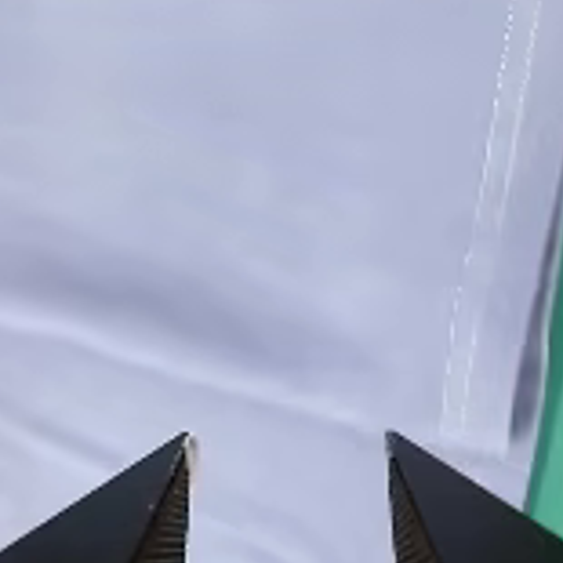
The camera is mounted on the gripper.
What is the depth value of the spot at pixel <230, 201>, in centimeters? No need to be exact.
about 28 cm
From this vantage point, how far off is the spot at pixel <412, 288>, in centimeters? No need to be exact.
about 27 cm
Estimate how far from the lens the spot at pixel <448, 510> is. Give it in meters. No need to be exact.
about 0.13 m
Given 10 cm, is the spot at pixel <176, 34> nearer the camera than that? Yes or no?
no
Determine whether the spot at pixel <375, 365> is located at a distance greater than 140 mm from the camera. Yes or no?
yes
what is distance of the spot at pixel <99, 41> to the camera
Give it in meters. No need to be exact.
about 0.27 m
